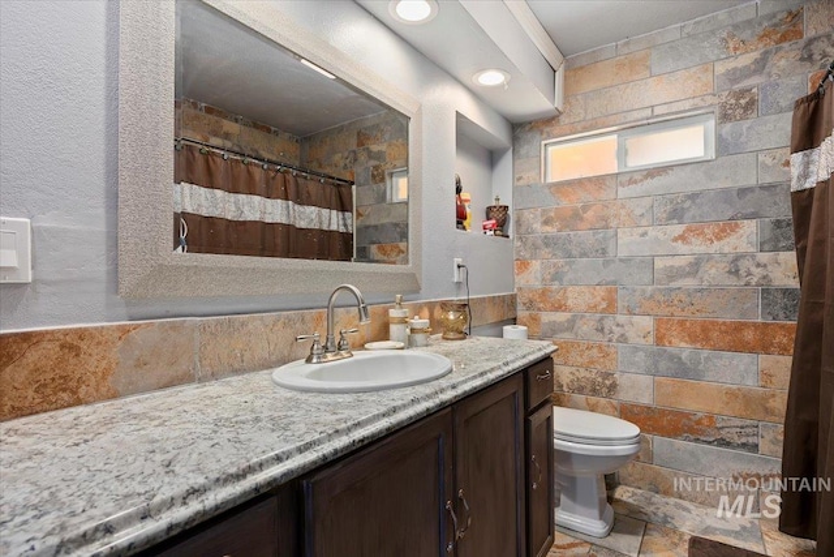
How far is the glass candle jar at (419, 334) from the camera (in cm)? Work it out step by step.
Edges: (415, 316), (415, 347)
True size ≈ 12.4 cm
Apparent size = 347 − 316 = 31 px
Focal length ≈ 410 px
Depth = focal length × true size ÷ apparent size = 410 × 12.4 ÷ 31 = 164.0 cm
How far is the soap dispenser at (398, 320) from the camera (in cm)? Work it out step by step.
Edges: (398, 294), (398, 342)
True size ≈ 18.9 cm
Apparent size = 342 − 294 = 48 px
Depth = focal length × true size ÷ apparent size = 410 × 18.9 ÷ 48 = 161.4 cm
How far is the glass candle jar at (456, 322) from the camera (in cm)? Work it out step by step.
Edges: (454, 300), (454, 340)
True size ≈ 18.0 cm
Apparent size = 340 − 300 = 40 px
Depth = focal length × true size ÷ apparent size = 410 × 18.0 ÷ 40 = 184.5 cm
